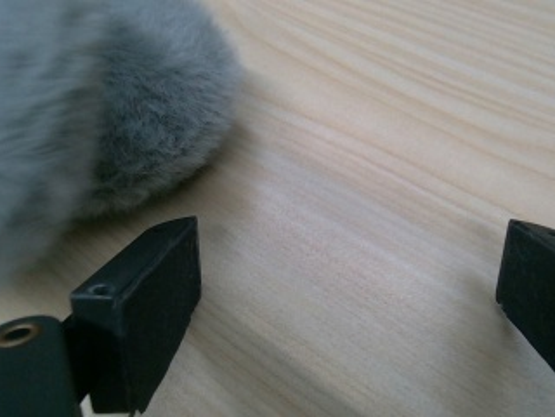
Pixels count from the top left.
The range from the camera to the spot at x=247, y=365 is 0.099 metres.
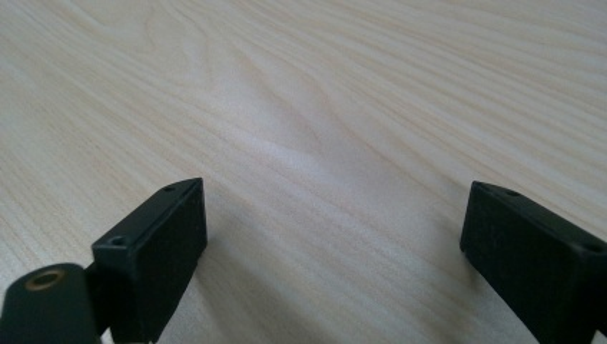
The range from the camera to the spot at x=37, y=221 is 0.105 metres.
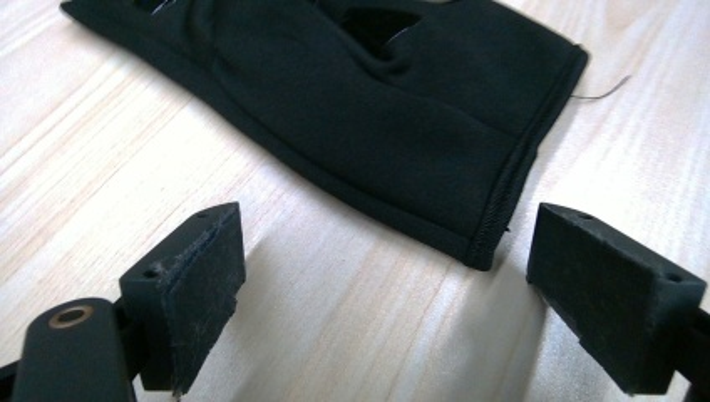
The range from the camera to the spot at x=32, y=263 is 0.108 metres.
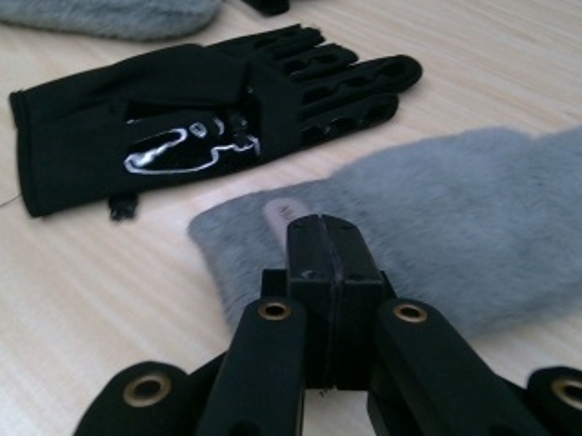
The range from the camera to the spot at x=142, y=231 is 0.182 metres.
